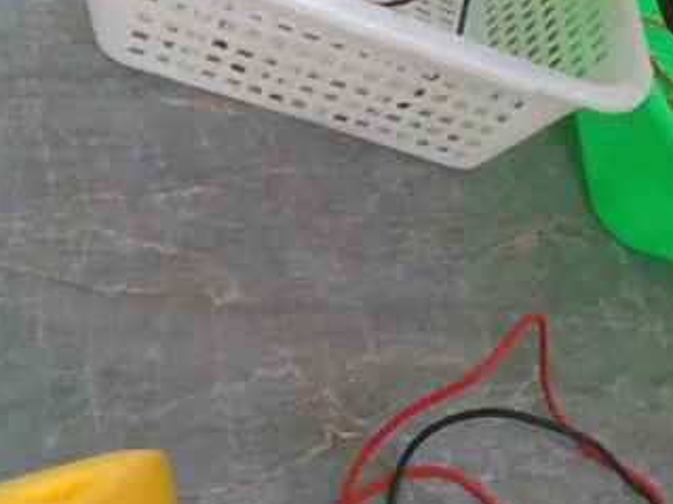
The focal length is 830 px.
The camera is separated from the spot at pixel (551, 429) by 0.359 m.
The grey stone-look table at (1, 201) sits 0.331 m from the camera.
Comparing the spot at pixel (66, 431) with the spot at pixel (598, 502), the object at greater depth is the spot at pixel (598, 502).
By my estimate, the spot at pixel (235, 367) is 0.327 m from the camera.
Looking through the camera, the spot at pixel (408, 374) is about 0.351 m away.
